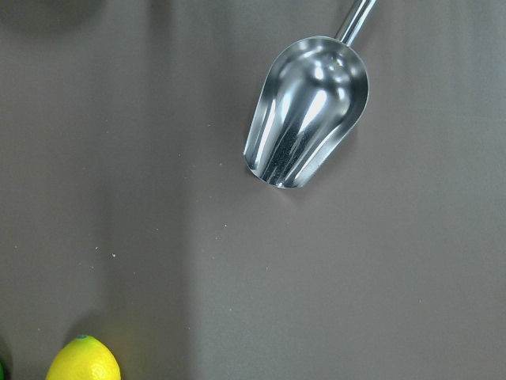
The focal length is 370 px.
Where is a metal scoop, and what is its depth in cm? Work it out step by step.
Pixel: (315, 91)
Edge pixels: (268, 74), (365, 106)
Span in pixels = sqrt((365 - 268)^2 + (106 - 74)^2) = 102 px
Actual span: about 9.7 cm
Distance = focal length * actual span / span in pixels = 370 * 9.7 / 102 = 35.2 cm
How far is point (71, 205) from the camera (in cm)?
37.6
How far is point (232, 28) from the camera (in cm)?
38.3
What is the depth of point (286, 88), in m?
0.356
